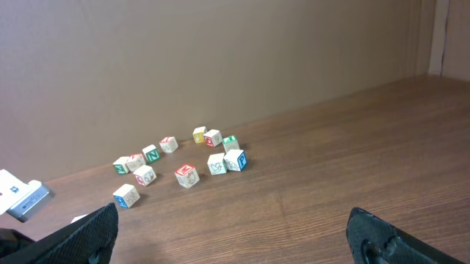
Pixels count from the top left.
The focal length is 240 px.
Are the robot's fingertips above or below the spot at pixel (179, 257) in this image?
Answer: In the image, the robot's fingertips are above the spot at pixel (179, 257).
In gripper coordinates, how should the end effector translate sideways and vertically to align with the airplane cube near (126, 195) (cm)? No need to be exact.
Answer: Move 20cm left and 22cm down.
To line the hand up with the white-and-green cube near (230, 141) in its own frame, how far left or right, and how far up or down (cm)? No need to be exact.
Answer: Move the gripper 1cm left and 16cm down.
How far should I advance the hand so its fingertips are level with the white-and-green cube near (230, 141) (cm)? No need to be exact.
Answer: 38cm or so.
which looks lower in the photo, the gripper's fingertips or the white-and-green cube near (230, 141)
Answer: The gripper's fingertips are lower in the photo.
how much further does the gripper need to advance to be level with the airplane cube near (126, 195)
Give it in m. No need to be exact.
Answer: About 0.27m.
